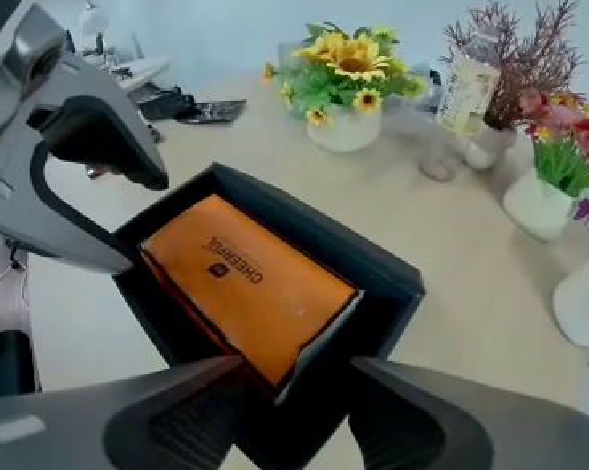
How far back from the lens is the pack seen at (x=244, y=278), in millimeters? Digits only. 136
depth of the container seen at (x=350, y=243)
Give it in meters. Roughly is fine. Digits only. 0.16
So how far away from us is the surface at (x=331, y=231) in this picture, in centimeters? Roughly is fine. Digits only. 16
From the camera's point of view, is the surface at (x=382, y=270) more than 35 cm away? no
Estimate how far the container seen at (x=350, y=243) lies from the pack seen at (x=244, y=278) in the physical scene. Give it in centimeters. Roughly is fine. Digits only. 7
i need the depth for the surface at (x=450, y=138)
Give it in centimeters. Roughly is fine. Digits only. 28
